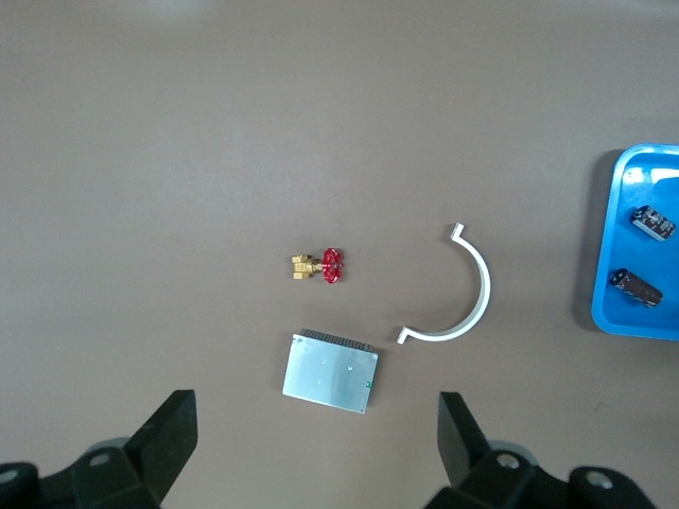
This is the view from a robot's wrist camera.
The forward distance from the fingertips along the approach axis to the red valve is 433 millimetres.
